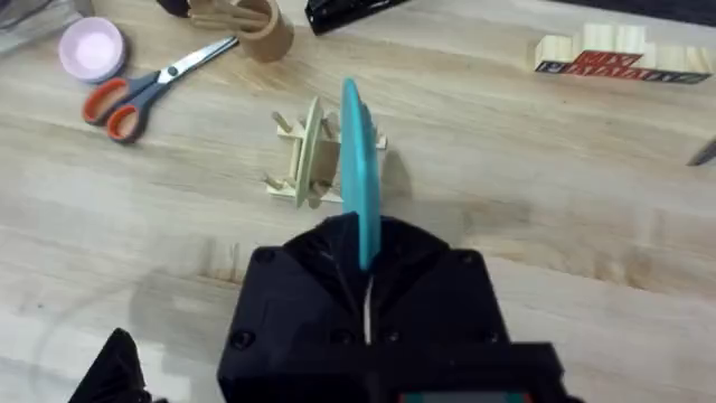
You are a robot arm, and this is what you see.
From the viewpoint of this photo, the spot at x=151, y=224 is 18.9 in away.
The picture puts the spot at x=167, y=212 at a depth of 18.9 in.
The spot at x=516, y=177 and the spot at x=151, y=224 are 16.7 in apart.
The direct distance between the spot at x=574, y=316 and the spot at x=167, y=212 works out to 18.6 in.
